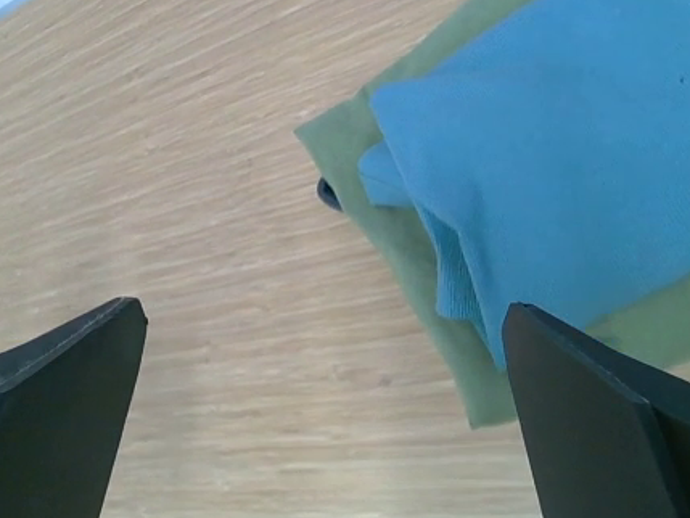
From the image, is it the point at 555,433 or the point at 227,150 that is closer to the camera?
the point at 555,433

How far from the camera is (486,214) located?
274 mm

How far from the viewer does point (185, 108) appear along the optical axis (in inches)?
20.08

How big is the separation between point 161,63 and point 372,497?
39.2 centimetres

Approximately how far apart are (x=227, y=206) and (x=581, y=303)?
10.94 inches

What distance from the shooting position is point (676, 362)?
0.285 meters

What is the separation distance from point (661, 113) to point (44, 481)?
0.821ft

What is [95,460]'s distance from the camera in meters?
0.122

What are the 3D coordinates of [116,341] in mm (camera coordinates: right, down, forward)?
(-48, 17, 132)

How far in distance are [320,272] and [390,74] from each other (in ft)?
0.434

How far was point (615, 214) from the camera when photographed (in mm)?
257

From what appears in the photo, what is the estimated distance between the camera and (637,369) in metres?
0.103

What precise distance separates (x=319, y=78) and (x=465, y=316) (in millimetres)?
224

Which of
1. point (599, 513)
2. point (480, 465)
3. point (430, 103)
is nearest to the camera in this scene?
point (599, 513)

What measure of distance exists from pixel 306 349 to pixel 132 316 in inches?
10.59

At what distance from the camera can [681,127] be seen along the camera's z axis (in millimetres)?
248

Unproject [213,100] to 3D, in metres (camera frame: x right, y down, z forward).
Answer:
(-0.105, -0.127, 0.496)

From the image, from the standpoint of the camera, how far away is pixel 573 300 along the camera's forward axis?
0.883 feet

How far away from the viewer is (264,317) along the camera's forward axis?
1.410 feet

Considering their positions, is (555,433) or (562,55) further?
(562,55)

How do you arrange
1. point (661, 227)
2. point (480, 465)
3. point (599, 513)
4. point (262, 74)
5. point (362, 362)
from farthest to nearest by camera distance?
point (262, 74) → point (362, 362) → point (480, 465) → point (661, 227) → point (599, 513)

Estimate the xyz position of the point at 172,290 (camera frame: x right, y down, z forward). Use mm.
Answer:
(-131, 24, 479)

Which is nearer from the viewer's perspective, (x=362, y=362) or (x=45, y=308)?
(x=362, y=362)
